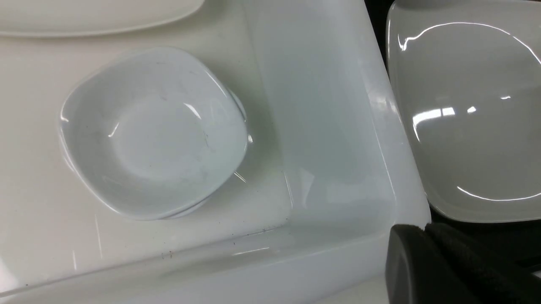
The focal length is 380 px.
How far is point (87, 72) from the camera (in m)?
0.32
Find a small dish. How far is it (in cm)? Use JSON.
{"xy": [156, 135], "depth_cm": 30.1}
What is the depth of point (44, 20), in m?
0.32
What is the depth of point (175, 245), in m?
0.30
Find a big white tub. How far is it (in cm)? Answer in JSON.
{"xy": [329, 127], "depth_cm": 25.7}
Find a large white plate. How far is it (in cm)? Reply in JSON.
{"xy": [464, 127], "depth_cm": 39.9}
